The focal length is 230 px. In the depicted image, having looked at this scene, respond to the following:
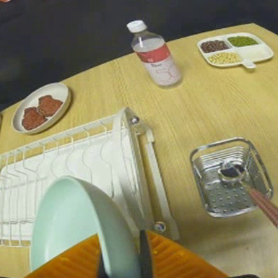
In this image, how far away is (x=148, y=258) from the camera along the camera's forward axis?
103 mm

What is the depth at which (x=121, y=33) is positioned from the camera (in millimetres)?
628

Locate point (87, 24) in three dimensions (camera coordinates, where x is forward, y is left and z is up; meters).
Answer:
(0.582, 0.135, 0.336)

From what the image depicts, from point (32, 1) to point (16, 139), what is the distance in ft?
1.363

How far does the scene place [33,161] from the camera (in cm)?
52.3

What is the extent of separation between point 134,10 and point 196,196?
520mm

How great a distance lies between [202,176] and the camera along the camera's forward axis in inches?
13.57

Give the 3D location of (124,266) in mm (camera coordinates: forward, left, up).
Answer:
(101, 6, -63)

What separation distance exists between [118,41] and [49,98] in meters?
0.266

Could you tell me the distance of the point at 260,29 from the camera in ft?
1.656

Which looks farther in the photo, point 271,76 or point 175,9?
point 175,9

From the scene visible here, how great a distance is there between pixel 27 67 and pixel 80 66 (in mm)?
173

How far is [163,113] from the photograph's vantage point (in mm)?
465

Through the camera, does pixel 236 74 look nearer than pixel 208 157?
No

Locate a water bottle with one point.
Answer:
[156, 54]

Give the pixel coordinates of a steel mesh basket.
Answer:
[226, 201]

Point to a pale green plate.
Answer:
[75, 225]

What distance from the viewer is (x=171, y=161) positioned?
395mm

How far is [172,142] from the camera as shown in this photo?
41.8 cm

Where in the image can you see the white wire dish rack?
[54, 173]

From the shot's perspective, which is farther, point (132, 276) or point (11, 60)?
point (11, 60)
